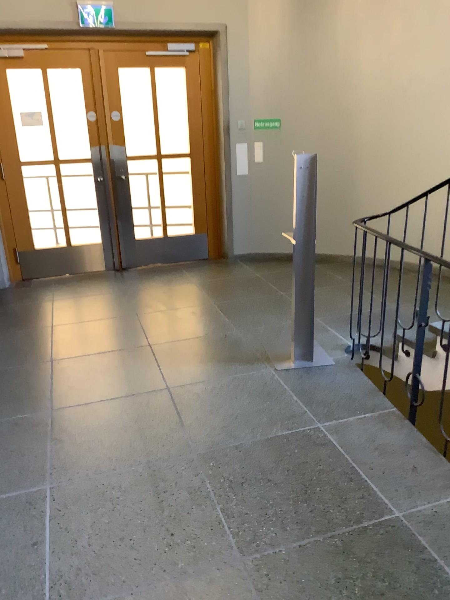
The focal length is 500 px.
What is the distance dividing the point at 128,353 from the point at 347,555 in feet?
6.91

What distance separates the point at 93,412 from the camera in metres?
2.83

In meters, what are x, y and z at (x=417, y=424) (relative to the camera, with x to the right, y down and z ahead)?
(1.00, 0.68, 2.59)

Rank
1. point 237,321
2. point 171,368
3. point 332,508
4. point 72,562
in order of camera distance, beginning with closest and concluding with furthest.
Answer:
point 72,562
point 332,508
point 171,368
point 237,321

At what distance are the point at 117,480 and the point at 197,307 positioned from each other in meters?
2.24

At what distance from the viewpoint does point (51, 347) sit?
3711 millimetres

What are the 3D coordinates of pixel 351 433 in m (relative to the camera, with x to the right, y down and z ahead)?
(0.66, 0.72, 2.57)

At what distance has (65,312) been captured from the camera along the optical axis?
174 inches

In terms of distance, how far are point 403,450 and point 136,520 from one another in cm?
130

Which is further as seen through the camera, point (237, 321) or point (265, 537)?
point (237, 321)

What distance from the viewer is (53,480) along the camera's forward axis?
7.52 feet

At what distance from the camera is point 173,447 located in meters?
2.51

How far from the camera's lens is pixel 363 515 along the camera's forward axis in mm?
2041

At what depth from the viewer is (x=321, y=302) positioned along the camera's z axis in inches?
170

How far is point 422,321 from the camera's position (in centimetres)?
252

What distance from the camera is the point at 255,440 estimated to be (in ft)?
8.37

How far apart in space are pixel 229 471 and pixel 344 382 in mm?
1084

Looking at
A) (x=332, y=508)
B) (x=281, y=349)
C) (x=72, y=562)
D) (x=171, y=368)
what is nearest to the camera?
(x=72, y=562)

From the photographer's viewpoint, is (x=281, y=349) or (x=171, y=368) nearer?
(x=171, y=368)

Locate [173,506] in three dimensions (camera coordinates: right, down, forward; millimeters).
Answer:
(-216, 909, 2129)

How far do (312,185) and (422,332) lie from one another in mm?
1137

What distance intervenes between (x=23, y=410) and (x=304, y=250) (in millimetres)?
1941

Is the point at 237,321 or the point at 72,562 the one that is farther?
the point at 237,321
